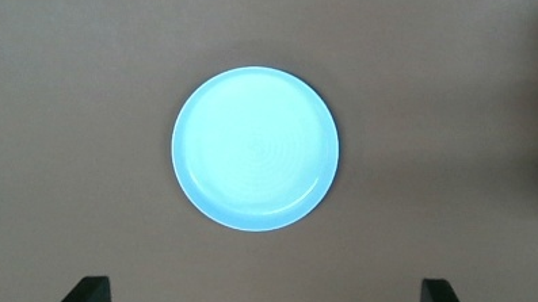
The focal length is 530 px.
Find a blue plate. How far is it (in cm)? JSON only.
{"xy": [256, 138], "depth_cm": 59.6}
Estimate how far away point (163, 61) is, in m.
0.591
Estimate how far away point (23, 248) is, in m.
0.614
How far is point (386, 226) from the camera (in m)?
0.612
